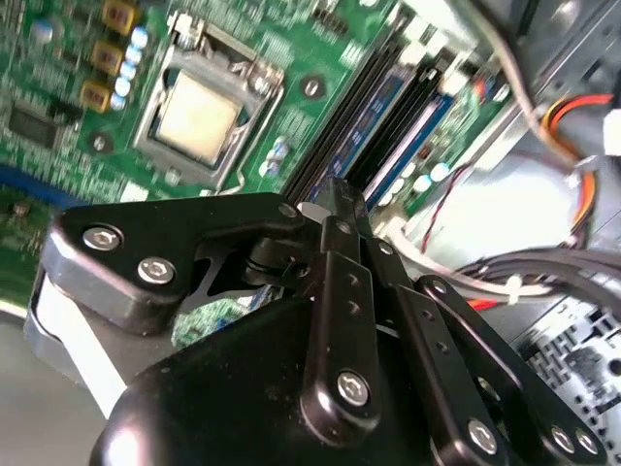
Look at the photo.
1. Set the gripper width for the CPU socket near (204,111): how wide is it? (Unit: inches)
1.8 inches.
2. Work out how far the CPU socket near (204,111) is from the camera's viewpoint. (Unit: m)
0.172 meters.
